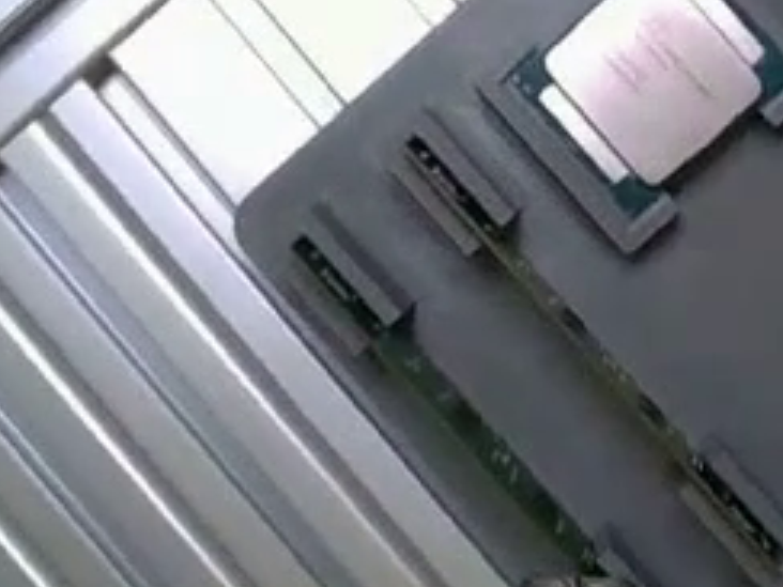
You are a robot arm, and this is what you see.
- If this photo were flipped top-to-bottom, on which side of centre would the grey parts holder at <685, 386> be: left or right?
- Right
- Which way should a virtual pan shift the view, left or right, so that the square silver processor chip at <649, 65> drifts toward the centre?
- Right
